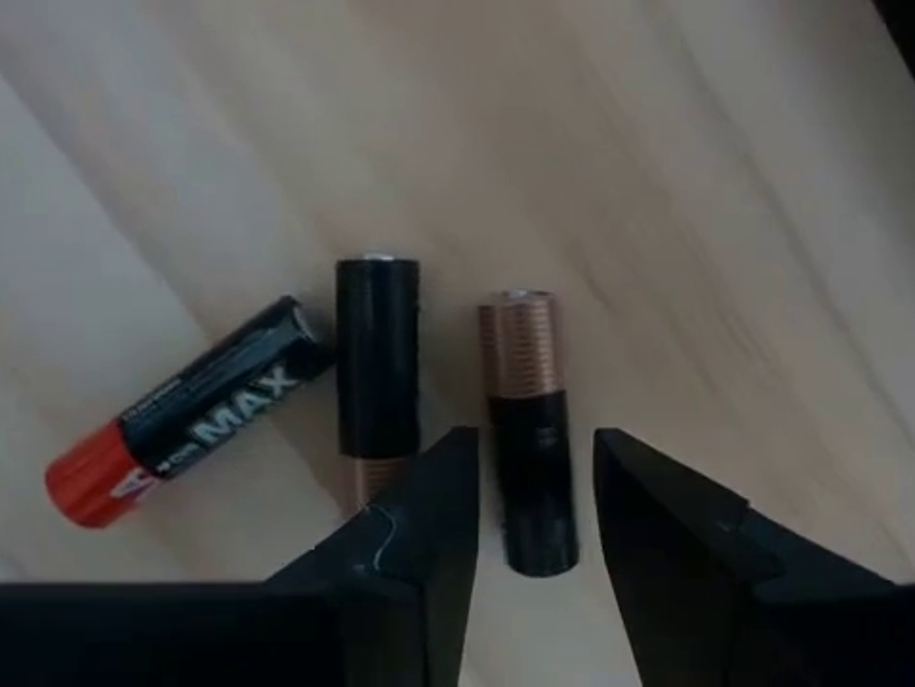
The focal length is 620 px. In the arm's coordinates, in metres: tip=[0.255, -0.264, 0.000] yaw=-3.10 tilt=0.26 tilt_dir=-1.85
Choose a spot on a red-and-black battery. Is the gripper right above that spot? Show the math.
Red-and-black battery: at (193, 437)
Going straight down, the gripper lands at: (531, 453)
Offset right in the picture ≈ -0.057 m
Offset up in the picture ≈ 0.004 m
Picture right, in the arm's axes = (cos(yaw), sin(yaw)) = (cos(-3.10), sin(-3.10)) = (-0.999, -0.042)
Picture up, in the arm's axes = (-sin(yaw), cos(yaw)) = (0.042, -0.999)
Move = offset right × picture right + offset up × picture up = -0.057 × (-0.999, -0.042) + 0.004 × (0.042, -0.999) = (0.057, -0.002) m
Goal = tip + move = (0.255, -0.264) + (0.057, -0.002) = (0.312, -0.266) m
Length of the move = √(0.057² + (-0.002)²) = 0.057 m
Lined up (within 0.02 m)? 0.057 ≥ 0.02, so no
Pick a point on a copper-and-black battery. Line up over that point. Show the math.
Copper-and-black battery: at (523, 430)
Going straight down, the gripper lands at: (531, 453)
Offset right in the picture ≈ -0.002 m
Offset up in the picture ≈ 0.004 m
Picture right, in the arm's axes = (cos(yaw), sin(yaw)) = (cos(-3.10), sin(-3.10)) = (-0.999, -0.042)
Picture up, in the arm's axes = (-sin(yaw), cos(yaw)) = (0.042, -0.999)
Move = offset right × picture right + offset up × picture up = -0.002 × (-0.999, -0.042) + 0.004 × (0.042, -0.999) = (0.002, -0.004) m
Goal = tip + move = (0.255, -0.264) + (0.002, -0.004) = (0.257, -0.268) m
Length of the move = √(0.002² + (-0.004)²) = 0.004 m
Lined up already (within 0.02 m)? 0.004 < 0.02, so yes
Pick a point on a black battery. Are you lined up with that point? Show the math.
Black battery: at (376, 363)
Going straight down, the gripper lands at: (531, 453)
Offset right in the picture ≈ -0.027 m
Offset up in the picture ≈ 0.016 m
Picture right, in the arm's axes = (cos(yaw), sin(yaw)) = (cos(-3.10), sin(-3.10)) = (-0.999, -0.042)
Picture up, in the arm's axes = (-sin(yaw), cos(yaw)) = (0.042, -0.999)
Move = offset right × picture right + offset up × picture up = -0.027 × (-0.999, -0.042) + 0.016 × (0.042, -0.999) = (0.028, -0.015) m
Goal = tip + move = (0.255, -0.264) + (0.028, -0.015) = (0.283, -0.279) m
Length of the move = √(0.028² + (-0.015)²) = 0.032 m
Lined up (within 0.02 m)? 0.032 ≥ 0.02, so no
